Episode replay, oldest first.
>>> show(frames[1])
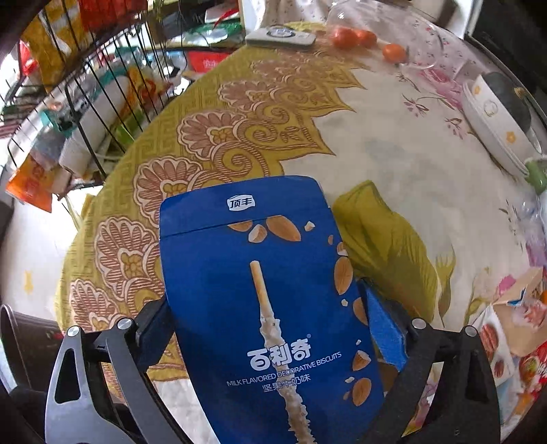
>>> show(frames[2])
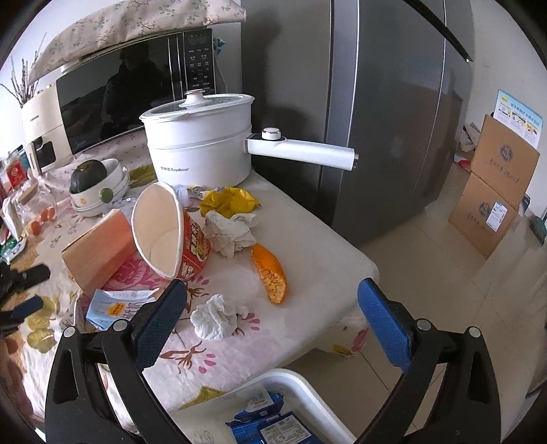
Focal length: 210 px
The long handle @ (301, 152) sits 35.3 cm from the camera.
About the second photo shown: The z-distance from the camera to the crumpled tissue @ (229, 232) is 27.2 cm.
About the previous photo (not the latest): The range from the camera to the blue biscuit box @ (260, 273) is 9.3 cm.
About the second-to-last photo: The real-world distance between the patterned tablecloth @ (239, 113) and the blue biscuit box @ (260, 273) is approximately 14.2 cm.
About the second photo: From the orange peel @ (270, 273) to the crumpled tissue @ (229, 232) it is 7.6 cm.
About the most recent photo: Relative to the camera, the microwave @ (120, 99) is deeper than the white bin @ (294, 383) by 14.9 cm.
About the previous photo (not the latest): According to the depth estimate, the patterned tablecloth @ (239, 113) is 16.6 cm from the camera.
